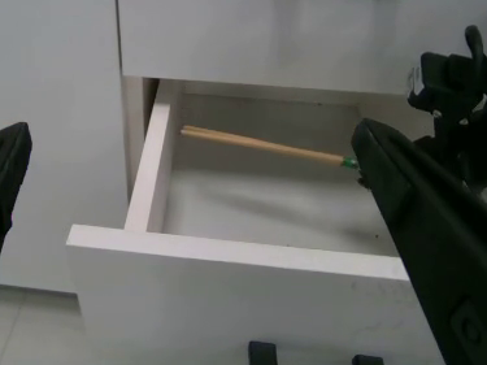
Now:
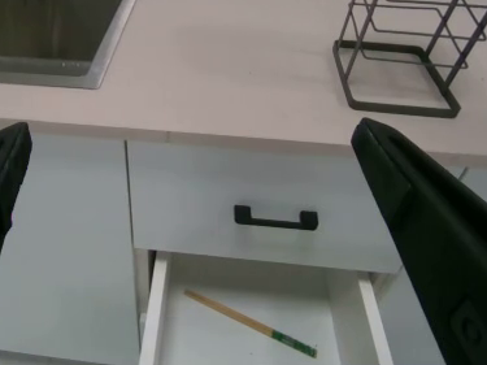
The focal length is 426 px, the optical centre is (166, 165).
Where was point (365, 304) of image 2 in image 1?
hidden
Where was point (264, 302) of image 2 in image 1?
[303, 190]
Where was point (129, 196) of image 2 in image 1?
out of view
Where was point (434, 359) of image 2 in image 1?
out of view
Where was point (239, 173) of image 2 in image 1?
out of view
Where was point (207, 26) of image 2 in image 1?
out of view
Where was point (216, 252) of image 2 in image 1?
[243, 74]
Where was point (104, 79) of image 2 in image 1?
out of view
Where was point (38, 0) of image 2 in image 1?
out of view
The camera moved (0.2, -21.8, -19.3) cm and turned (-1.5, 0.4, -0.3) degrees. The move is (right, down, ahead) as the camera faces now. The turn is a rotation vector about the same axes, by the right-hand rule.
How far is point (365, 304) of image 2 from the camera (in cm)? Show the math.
In image 1: hidden, so can't triangulate
Depth ≈ 60.3 cm
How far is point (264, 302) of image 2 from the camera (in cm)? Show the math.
In image 1: (303, 190)
Lens distortion: small
Corrected for the turn = (303, 190) rotated by (1.5, -0.4, 0.3) degrees = (299, 179)
Parallax in y = 179 − 302 = -123 px
Pixels from centre = 179 − 165 = 14 px
Depth = (focal length × move down − pixels from centre × move ahead) / parallax = (426 × (-21.8) − 14 × (-19.3)) / (-123) = (-9286.8 − (-270.2)) / (-123) = -9016.6 / (-123) = 73.3 cm
